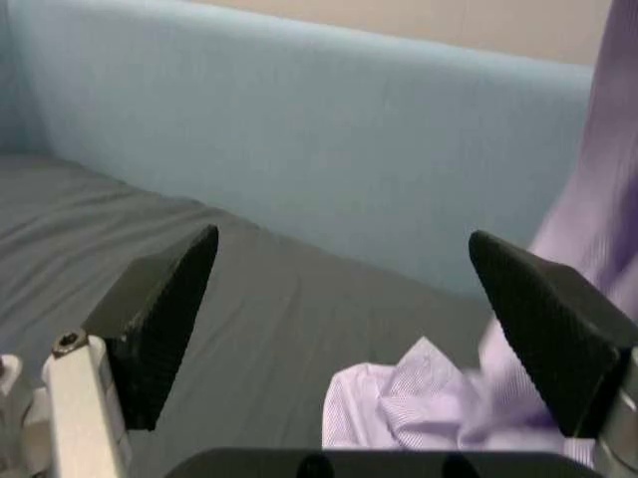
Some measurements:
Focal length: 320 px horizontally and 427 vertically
* **more distant of the point at (x=385, y=366) / the point at (x=184, y=42):** The point at (x=184, y=42)
* **camera-to-point at (x=229, y=406) distance:** 35.7 cm
* **d(the point at (x=385, y=366), the point at (x=25, y=59)):** 107.1 cm
* **depth excess of the point at (x=25, y=59) over the point at (x=460, y=363):** 39.3 cm
* **the point at (x=335, y=119) vs the point at (x=30, y=147) closest:** The point at (x=335, y=119)
* **spatial distance the point at (x=335, y=119) to the point at (x=460, y=363):** 43.3 cm
